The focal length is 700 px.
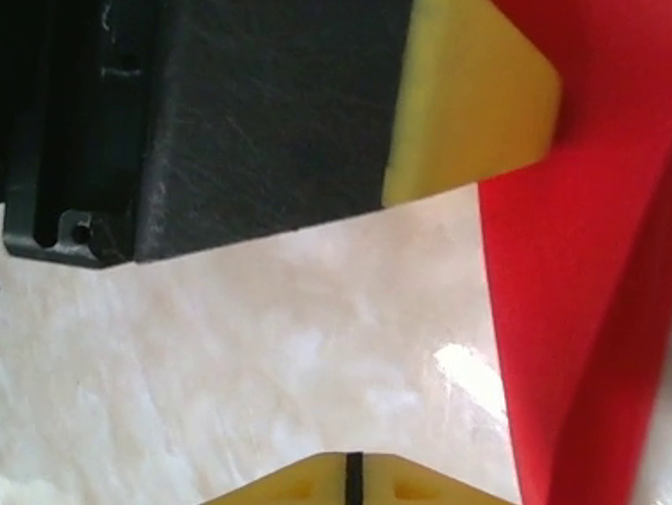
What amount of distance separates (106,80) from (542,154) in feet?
0.232

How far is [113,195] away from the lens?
4.04 inches

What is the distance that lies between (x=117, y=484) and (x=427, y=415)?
142 mm

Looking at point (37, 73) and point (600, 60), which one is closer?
point (37, 73)

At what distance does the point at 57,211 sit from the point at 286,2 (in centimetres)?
4.5

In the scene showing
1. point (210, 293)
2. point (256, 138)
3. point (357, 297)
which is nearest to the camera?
point (256, 138)

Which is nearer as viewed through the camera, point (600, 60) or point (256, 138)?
point (256, 138)

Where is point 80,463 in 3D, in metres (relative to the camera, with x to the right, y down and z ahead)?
(-0.095, 0.078, 0.263)

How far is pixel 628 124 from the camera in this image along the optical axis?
11.5cm

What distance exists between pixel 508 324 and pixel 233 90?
0.072 metres

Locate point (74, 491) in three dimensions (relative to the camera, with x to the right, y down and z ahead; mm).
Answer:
(-99, 90, 267)

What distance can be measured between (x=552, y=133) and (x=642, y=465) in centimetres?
5.9

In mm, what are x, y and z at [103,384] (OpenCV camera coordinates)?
(-82, 46, 249)

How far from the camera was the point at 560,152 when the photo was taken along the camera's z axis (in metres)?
0.124

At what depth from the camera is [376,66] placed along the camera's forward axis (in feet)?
0.298

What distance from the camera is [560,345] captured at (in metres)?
0.125

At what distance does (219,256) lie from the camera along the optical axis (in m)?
0.198

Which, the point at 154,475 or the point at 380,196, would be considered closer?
the point at 380,196

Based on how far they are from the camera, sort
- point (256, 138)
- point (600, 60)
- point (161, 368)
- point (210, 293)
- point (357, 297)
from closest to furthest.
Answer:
point (256, 138) < point (600, 60) < point (357, 297) < point (210, 293) < point (161, 368)

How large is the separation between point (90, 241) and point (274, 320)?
87mm

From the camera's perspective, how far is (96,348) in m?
0.252

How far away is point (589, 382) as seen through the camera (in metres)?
0.121

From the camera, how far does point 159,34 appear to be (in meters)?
0.091
